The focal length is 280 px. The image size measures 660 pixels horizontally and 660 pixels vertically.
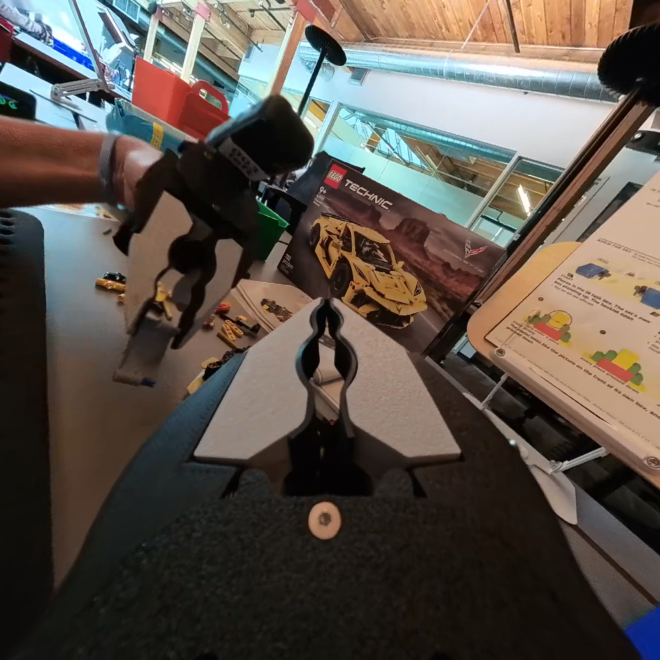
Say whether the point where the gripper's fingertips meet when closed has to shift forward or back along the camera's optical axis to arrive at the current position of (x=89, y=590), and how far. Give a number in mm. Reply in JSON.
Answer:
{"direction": "back", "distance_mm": 107}

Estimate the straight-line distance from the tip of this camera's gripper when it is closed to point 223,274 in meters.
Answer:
0.115

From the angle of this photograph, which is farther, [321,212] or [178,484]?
[321,212]

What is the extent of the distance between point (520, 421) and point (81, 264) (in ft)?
8.254

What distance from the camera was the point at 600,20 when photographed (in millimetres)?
2676

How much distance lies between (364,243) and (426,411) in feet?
1.631

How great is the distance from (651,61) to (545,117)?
9.230 ft

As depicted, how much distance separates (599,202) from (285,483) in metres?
4.165

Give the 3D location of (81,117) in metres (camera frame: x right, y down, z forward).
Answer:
(-0.845, -0.724, 0.942)

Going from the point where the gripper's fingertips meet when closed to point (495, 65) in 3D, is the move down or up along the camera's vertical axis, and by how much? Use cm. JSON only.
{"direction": "up", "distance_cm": 259.7}

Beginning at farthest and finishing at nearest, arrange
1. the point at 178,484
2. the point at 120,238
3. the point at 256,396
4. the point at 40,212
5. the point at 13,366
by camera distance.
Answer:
the point at 40,212 > the point at 120,238 > the point at 13,366 > the point at 256,396 > the point at 178,484

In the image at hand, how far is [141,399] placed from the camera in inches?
8.54

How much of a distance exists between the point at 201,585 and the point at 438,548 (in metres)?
0.038

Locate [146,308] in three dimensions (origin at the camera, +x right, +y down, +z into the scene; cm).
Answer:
(-11.8, -1.4, 17.8)

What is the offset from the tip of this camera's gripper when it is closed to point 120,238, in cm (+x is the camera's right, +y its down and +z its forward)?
(-15.7, -5.4, 5.6)

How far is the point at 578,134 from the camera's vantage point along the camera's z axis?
296.4 cm

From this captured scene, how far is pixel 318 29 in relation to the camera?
223.3cm

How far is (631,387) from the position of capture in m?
0.354

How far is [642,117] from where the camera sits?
72.84 inches

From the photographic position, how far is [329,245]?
0.576 meters

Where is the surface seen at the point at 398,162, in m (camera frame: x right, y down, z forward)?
(1.175, -2.876, 4.743)

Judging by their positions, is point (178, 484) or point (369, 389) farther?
point (369, 389)

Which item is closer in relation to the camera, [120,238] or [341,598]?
[341,598]

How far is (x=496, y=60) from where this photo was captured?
2.725 metres

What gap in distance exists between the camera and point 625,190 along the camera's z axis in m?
2.820

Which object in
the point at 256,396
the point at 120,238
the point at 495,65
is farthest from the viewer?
the point at 495,65

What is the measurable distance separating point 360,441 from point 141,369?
0.553 ft
